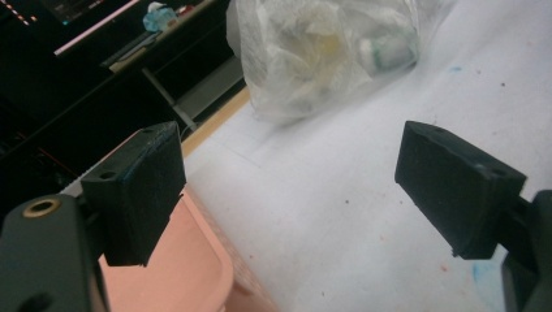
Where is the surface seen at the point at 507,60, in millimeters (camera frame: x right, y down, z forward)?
(214, -89, 260)

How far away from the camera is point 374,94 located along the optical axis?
1.049 feet

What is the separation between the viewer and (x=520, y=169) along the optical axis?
18.7cm

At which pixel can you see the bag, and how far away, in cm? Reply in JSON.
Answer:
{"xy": [313, 52], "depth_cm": 31.1}

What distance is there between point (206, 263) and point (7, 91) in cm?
183.3

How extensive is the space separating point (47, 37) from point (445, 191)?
1.66m

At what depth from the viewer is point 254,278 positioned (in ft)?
0.71

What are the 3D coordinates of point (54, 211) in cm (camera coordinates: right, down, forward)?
(-4.9, 1.2, 6.2)

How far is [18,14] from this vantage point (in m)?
1.17

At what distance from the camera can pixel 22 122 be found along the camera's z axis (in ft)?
5.00

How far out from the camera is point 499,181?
66 mm

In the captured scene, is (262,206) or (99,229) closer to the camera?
(99,229)

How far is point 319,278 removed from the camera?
202mm

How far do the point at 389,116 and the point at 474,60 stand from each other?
4.00 inches

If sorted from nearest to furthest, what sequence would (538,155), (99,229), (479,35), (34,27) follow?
1. (99,229)
2. (538,155)
3. (479,35)
4. (34,27)

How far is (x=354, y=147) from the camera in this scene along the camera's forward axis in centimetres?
27.6

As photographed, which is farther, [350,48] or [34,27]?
[34,27]

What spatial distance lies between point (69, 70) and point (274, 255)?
5.804 feet
